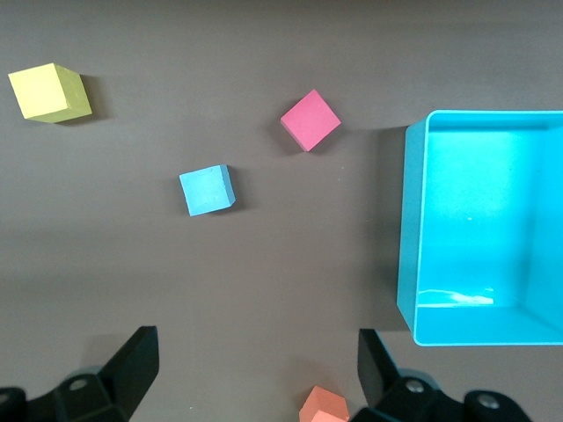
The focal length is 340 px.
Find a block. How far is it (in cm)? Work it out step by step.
Location: (49, 92)
Opposite edges: (43, 65), (57, 121)
Apparent size = √((57 − 43)² + (121 − 65)²) = 58 px
Actual size ≈ 7.7 cm
Depth = focal length × actual size ÷ apparent size = 340 × 7.7 ÷ 58 = 45.1 cm
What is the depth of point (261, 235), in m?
0.55
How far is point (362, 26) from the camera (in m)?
0.50
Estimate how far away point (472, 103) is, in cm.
52.1
